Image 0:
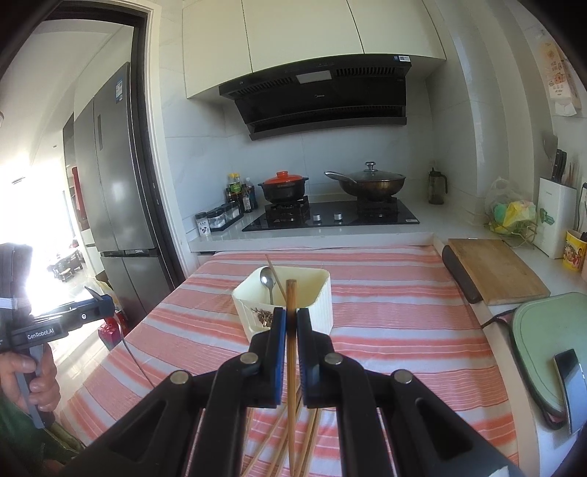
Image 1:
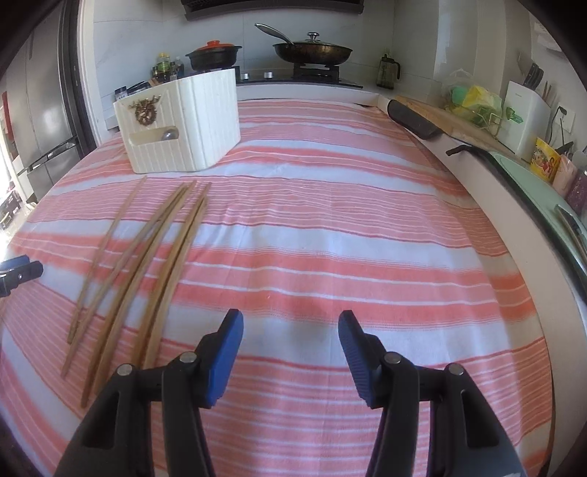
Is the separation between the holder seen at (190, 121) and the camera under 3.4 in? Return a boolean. False
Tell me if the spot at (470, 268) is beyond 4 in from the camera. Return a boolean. True
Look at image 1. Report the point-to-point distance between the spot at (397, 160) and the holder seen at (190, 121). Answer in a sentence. The Euclidean distance from the spot at (397, 160) to the holder seen at (190, 121) measures 11.4 in.
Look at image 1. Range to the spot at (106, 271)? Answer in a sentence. Along the camera's viewing axis, the spot at (106, 271) is 6.0 in out.
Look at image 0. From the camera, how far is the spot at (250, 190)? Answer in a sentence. The estimated depth of the spot at (250, 190) from the camera is 52.4 in.
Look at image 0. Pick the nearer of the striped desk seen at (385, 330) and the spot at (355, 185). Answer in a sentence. Between the striped desk seen at (385, 330) and the spot at (355, 185), the one that comes first in depth is the striped desk seen at (385, 330).
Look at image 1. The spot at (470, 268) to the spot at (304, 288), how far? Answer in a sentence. In the real scene, the spot at (470, 268) and the spot at (304, 288) are separated by 6.0 in, point to point.
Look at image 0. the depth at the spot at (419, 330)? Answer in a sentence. From the lens, the spot at (419, 330) is about 15.1 in away.
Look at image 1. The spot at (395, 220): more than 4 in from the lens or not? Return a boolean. True
